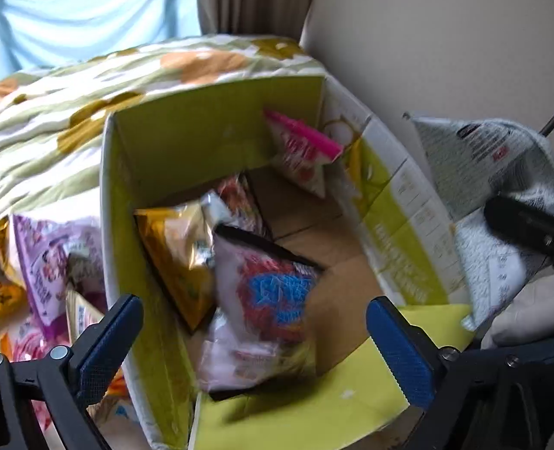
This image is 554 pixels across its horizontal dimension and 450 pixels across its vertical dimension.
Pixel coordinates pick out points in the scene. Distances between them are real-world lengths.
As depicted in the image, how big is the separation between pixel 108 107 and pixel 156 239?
67.0 cm

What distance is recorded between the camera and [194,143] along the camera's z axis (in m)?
0.28

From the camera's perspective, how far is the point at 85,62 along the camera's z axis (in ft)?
2.41

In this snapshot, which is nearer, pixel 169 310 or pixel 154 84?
pixel 169 310

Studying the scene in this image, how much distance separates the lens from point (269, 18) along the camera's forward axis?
1079 millimetres

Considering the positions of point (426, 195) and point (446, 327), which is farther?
point (426, 195)

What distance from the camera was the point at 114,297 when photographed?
0.13 m

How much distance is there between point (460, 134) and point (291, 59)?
1.01 meters

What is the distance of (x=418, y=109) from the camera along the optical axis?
0.72 meters

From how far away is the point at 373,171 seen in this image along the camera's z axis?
0.25 m

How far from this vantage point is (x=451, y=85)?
57.0 cm

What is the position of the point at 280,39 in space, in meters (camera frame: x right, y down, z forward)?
(0.031, -0.855, 1.015)

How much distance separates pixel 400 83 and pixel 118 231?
3.067ft

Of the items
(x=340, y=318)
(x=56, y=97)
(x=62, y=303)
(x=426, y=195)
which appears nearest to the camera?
(x=62, y=303)

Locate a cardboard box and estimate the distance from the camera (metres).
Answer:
[170, 144], 0.261 metres

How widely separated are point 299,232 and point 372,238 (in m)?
0.08

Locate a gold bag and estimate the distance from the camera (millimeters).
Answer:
(179, 260), 210 millimeters

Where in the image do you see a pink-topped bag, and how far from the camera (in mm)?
(301,148), 269 mm

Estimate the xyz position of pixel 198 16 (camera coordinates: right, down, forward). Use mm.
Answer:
(-372, -1051, 991)

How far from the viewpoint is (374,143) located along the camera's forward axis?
9.69 inches
